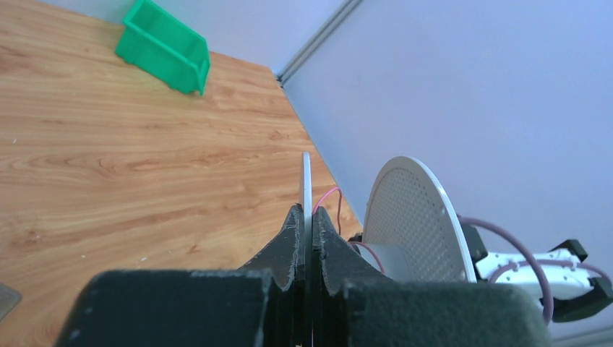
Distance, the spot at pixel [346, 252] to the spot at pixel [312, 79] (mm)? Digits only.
996

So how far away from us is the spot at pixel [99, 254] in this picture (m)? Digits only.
0.392

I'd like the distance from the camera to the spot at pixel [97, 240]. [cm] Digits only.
39.9

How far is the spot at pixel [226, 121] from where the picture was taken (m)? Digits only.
0.719

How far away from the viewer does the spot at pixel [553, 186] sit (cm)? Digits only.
69.6

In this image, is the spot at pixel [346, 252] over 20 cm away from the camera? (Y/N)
N

